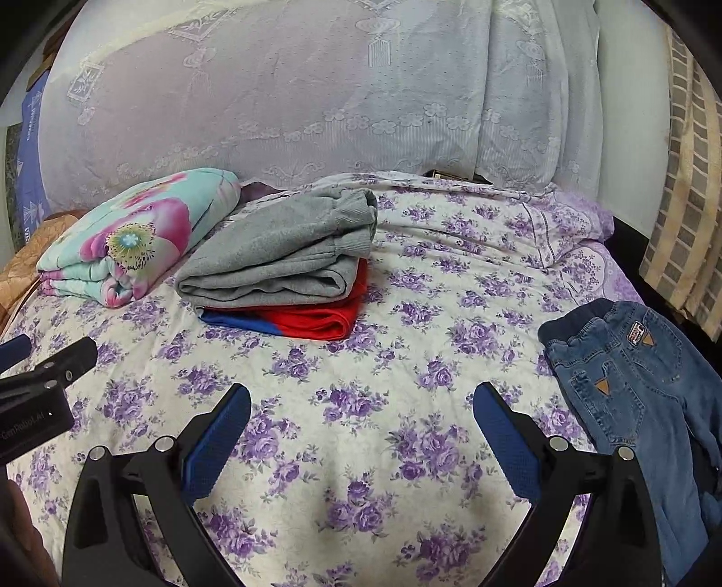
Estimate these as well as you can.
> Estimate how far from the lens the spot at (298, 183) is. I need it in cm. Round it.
Around 62 cm.
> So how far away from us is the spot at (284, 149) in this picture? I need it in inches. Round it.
Around 22 in.
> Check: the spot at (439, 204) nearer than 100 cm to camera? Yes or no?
Yes.
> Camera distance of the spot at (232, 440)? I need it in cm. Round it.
Around 9 cm.
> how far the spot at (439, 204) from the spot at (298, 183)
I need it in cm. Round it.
Around 34 cm.
